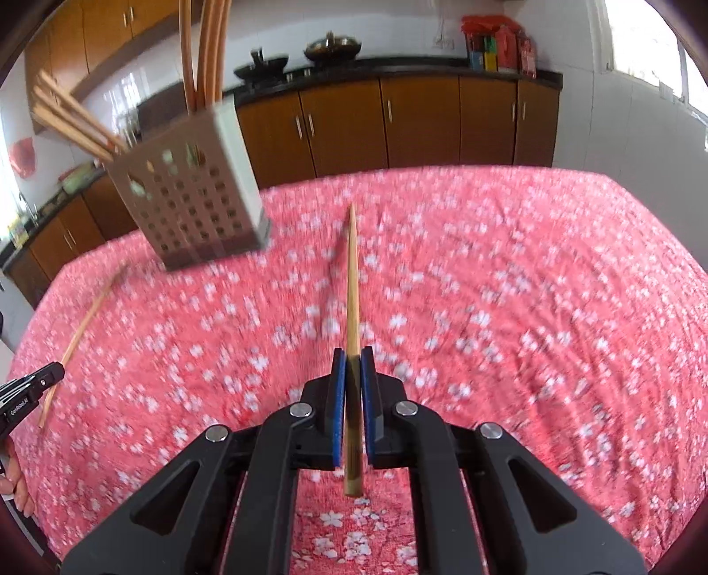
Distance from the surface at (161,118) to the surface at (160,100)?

Around 13.2 centimetres.

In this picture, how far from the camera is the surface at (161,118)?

Around 122.3 centimetres.

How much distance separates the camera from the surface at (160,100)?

Around 114.7 centimetres.

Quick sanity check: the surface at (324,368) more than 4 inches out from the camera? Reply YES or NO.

YES.

